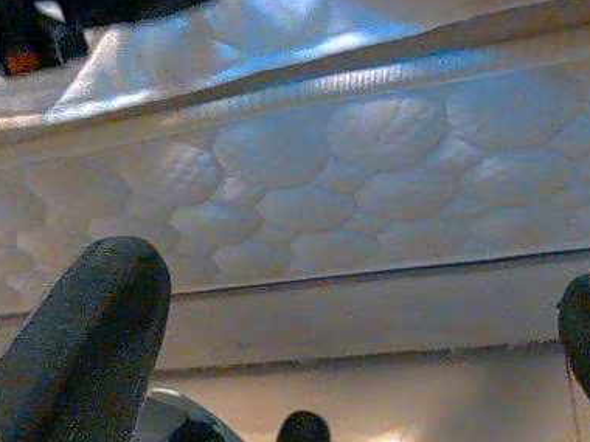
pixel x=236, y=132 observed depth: 35.5 centimeters
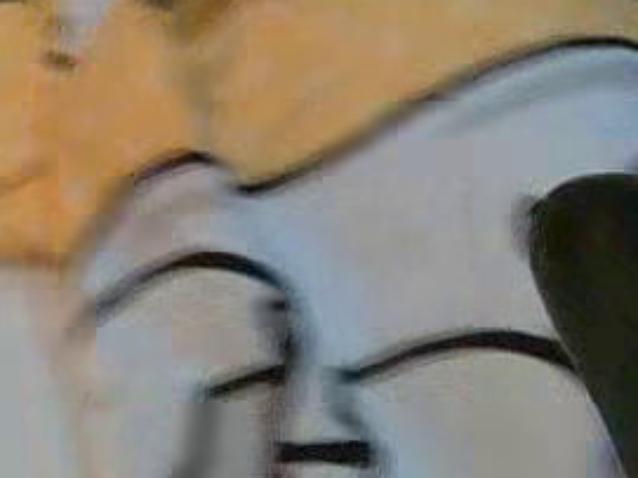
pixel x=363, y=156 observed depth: 32.4 centimeters
